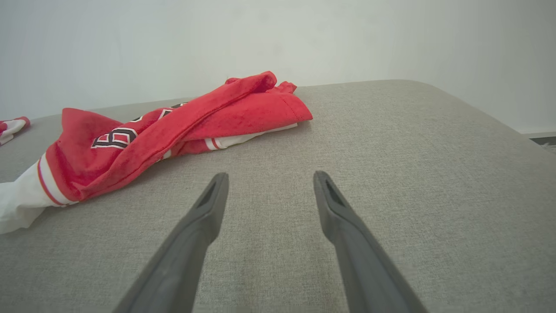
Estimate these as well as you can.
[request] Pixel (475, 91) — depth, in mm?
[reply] around 660 millimeters
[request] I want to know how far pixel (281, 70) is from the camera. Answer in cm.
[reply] around 62.2 centimeters
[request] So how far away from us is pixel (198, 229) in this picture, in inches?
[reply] around 3.0 inches
